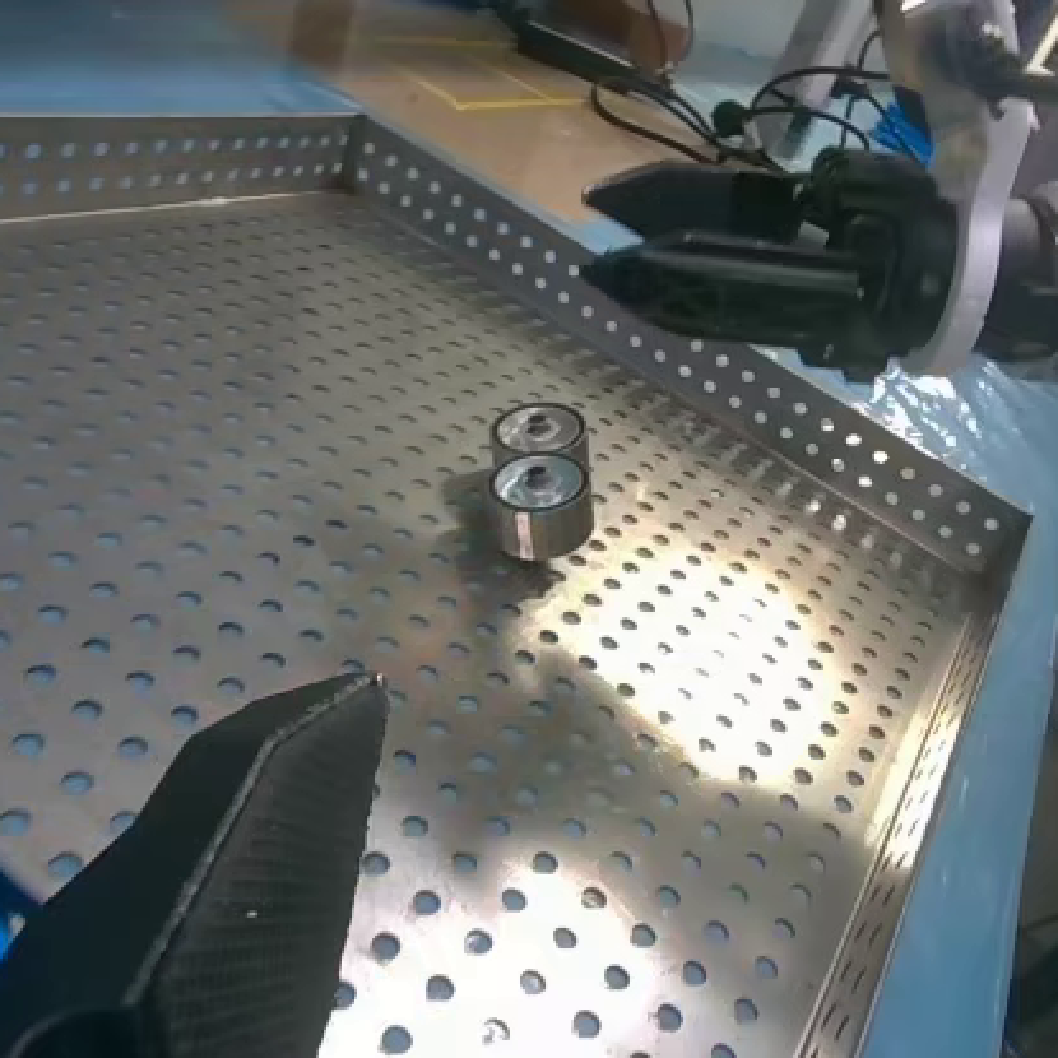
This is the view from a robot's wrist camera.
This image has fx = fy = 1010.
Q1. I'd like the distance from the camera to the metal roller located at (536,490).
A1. The depth is 12.7 in.

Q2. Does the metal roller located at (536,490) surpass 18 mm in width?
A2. yep

